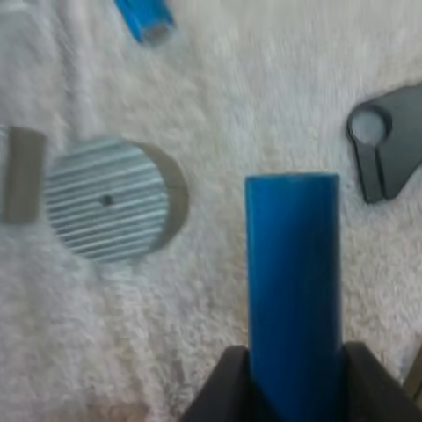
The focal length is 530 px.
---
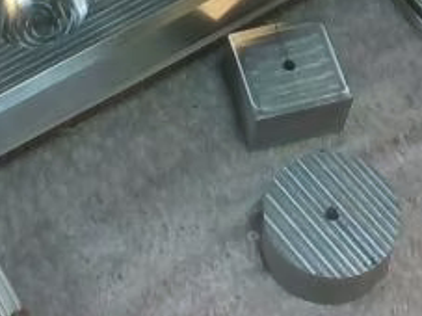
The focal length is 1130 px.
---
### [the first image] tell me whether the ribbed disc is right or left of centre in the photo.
Left

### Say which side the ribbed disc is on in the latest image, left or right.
Right

